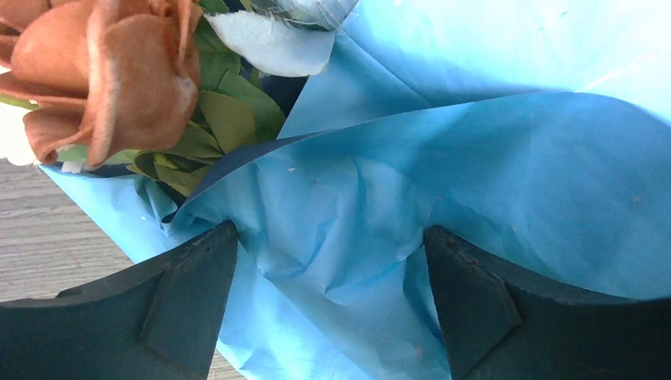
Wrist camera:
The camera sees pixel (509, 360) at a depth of 7.8cm.
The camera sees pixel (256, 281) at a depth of 13.8cm.
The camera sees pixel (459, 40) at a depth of 11.6cm.
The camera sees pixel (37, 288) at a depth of 14.8cm.
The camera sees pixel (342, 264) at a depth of 12.6cm.
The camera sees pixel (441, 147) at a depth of 12.2cm.
